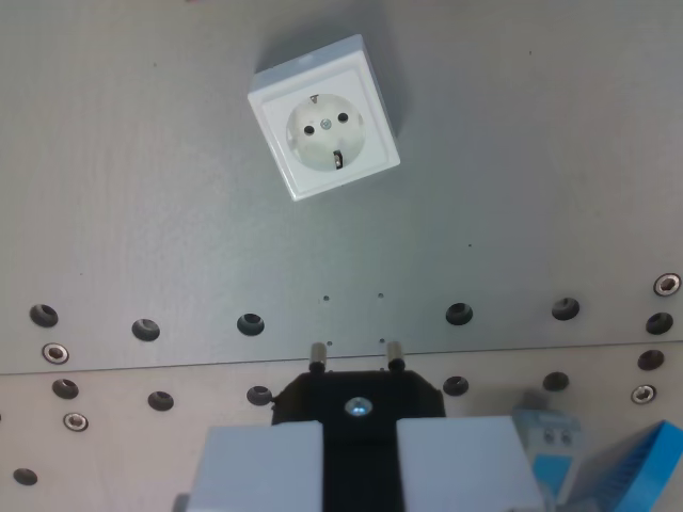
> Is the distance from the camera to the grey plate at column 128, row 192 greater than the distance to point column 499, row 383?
Nope
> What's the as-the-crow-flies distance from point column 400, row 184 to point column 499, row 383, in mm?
The distance is about 172 mm.
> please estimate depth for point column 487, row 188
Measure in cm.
The depth is 39.0 cm.
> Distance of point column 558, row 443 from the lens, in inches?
It's roughly 17.2 in from the lens.
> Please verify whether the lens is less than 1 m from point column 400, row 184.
Yep
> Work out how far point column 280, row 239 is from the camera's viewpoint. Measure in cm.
Approximately 40.2 cm.
